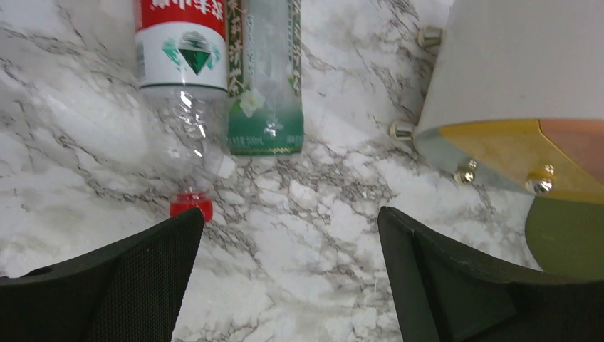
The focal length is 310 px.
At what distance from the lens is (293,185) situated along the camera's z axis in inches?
12.66

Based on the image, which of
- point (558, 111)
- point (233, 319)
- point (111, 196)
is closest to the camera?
point (558, 111)

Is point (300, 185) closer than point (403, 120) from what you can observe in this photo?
Yes

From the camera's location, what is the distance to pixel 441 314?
8.6cm

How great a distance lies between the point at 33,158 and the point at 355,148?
288 mm

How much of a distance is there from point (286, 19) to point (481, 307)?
23.1 centimetres

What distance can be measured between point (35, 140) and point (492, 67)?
0.356 m

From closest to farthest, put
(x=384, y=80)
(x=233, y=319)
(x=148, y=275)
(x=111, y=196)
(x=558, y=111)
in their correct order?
(x=148, y=275) < (x=558, y=111) < (x=111, y=196) < (x=233, y=319) < (x=384, y=80)

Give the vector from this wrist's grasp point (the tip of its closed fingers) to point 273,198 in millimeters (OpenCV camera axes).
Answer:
(-25, 5, 163)

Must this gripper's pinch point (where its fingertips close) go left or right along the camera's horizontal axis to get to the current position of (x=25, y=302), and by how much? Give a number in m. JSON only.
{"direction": "left", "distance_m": 0.042}

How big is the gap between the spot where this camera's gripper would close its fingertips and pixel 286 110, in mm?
115

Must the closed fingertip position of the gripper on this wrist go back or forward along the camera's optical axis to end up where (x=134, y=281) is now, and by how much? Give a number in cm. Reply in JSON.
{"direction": "back", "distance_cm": 6.0}

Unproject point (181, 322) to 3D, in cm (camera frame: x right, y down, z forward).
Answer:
(-11.2, 13.4, 27.8)

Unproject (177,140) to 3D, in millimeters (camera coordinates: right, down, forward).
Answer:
(-109, -29, 264)

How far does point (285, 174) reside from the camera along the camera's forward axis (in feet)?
1.037

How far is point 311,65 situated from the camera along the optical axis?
0.320 m

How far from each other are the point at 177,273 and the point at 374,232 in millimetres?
298

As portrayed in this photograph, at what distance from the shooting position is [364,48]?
351 millimetres

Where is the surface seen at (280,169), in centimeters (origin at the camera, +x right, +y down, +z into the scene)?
(-2.4, -0.5, 31.3)

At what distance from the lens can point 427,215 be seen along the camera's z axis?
0.428 meters

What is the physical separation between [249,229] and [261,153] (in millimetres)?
96

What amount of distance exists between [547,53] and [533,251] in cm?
49.5

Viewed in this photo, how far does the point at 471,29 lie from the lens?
0.293 m

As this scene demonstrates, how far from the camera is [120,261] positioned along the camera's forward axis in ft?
0.273

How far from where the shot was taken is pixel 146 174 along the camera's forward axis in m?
0.254

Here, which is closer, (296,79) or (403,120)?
(296,79)

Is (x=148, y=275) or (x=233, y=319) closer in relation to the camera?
(x=148, y=275)
